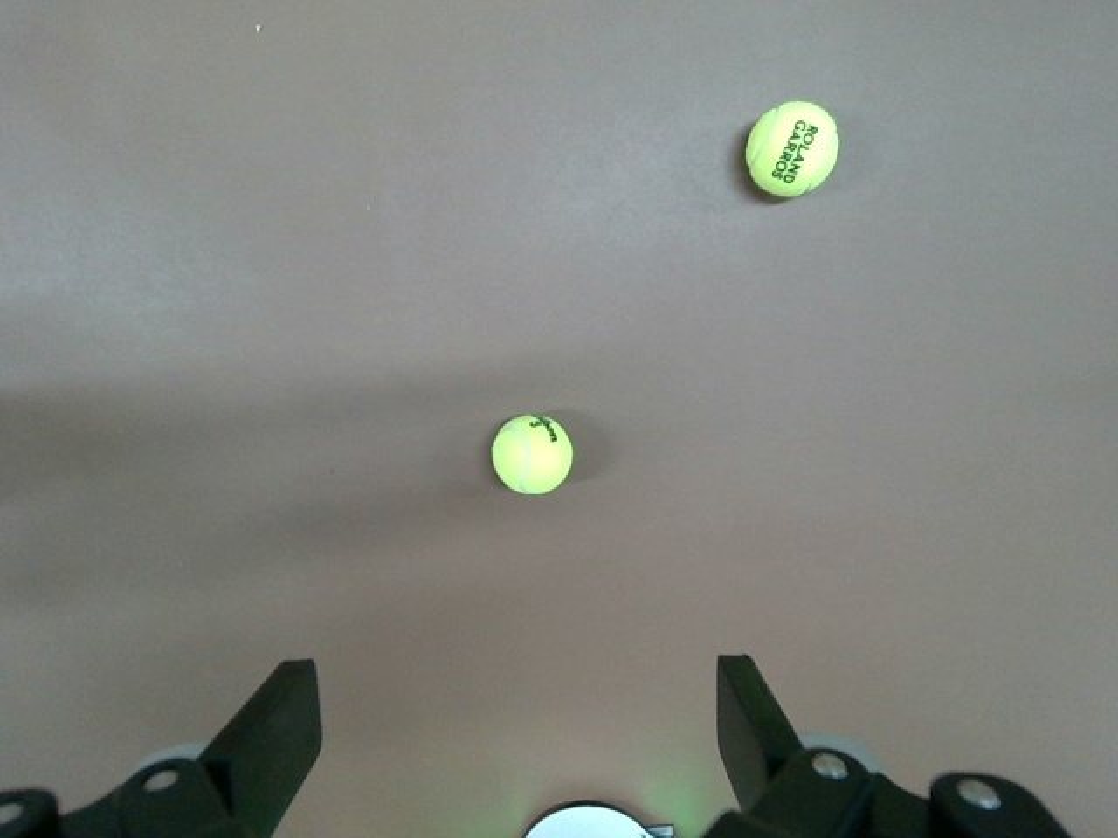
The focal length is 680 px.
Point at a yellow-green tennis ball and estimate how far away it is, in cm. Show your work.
Location: (793, 140)
Edge pixels: (776, 107), (809, 191)
Size in pixels = √((809 - 776)² + (191 - 107)²) = 90 px
Actual size ≈ 6.7 cm
Depth = focal length · actual size / size in pixels = 680 · 6.7 / 90 = 50.6 cm
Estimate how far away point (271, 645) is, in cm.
66.1
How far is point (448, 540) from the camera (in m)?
0.636
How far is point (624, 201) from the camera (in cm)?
56.5
